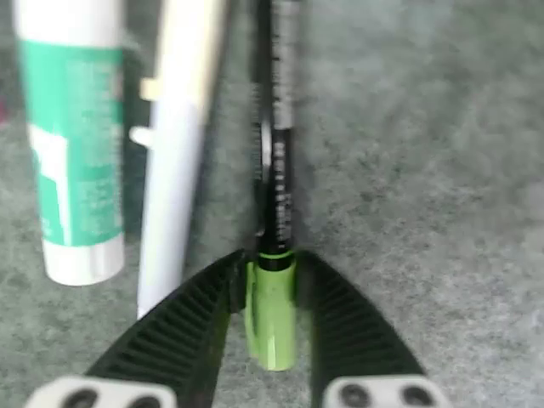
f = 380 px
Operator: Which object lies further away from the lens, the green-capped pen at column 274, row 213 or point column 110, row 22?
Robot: The green-capped pen at column 274, row 213, by depth.
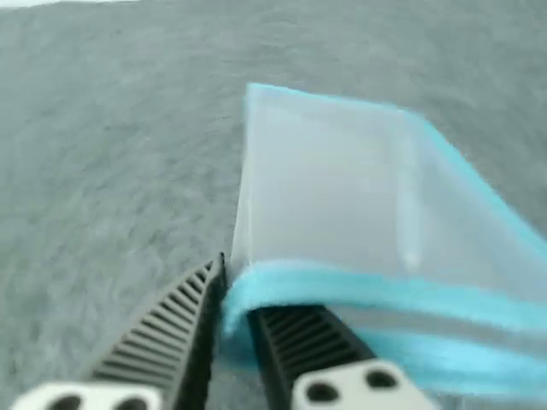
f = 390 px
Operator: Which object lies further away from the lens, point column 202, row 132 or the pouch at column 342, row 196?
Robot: Point column 202, row 132, by depth.
